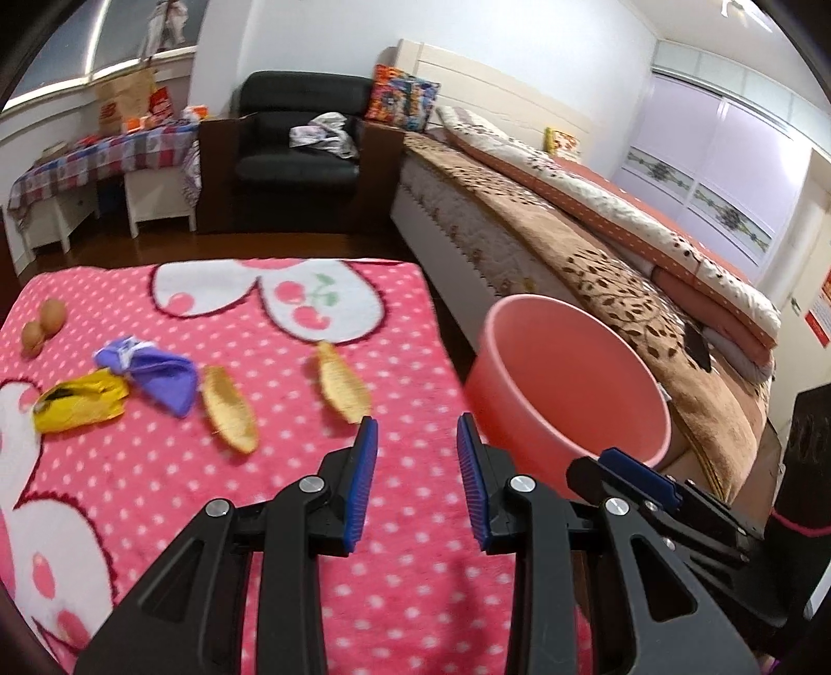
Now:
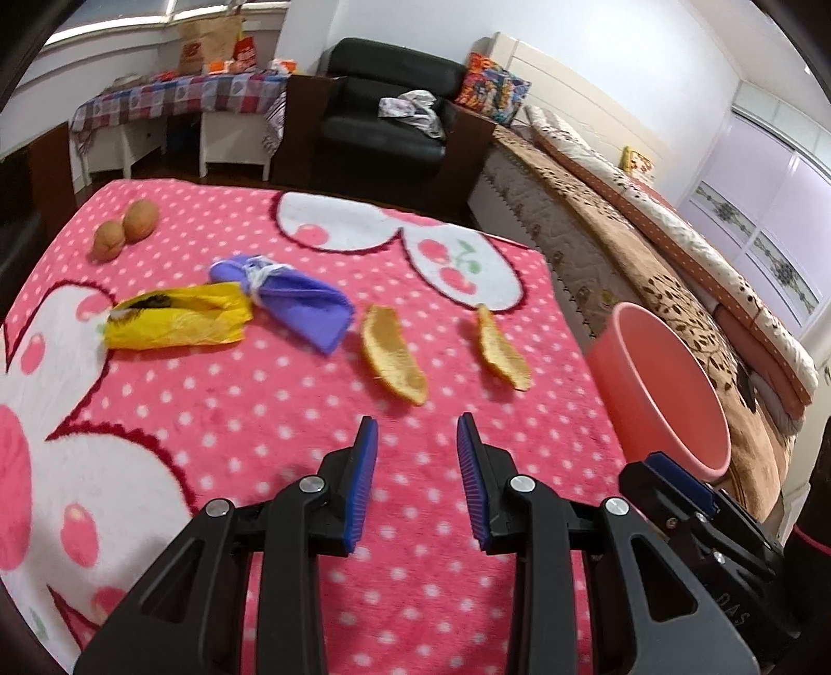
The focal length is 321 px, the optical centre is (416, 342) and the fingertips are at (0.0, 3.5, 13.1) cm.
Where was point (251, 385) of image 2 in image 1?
[131, 449]
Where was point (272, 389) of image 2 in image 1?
[145, 451]
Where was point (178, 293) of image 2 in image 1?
[72, 384]
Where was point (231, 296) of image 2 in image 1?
[104, 381]
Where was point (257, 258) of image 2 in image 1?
[129, 339]
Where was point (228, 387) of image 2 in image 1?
[117, 453]
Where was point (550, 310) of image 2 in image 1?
[414, 326]
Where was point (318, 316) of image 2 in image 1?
[170, 385]
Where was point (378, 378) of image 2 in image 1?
[217, 433]
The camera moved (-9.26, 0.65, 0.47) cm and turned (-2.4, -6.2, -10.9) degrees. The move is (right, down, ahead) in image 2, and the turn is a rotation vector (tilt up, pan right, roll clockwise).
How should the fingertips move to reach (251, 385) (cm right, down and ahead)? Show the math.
In image 1: (131, 449)
Lens distortion: too large to triangulate
Depth by eye ≈ 15.6 cm
Right of the camera ≈ -9.0 cm
Down from the camera ≈ 2.3 cm
From the fingertips = (right, down, depth) - fingertips = (-9.0, 2.3, 15.6) - (0.0, 3.5, 13.1) = (-9.0, -1.2, 2.5) cm
Is that point where the fingertips would close? no
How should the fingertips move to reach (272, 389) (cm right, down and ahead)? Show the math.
In image 1: (145, 451)
Lens distortion: too large to triangulate
Depth by eye ≈ 15.9 cm
Right of the camera ≈ -7.8 cm
Down from the camera ≈ 2.5 cm
From the fingertips = (right, down, depth) - fingertips = (-7.8, 2.5, 15.9) - (0.0, 3.5, 13.1) = (-7.8, -1.0, 2.8) cm
Is that point where the fingertips would close? no
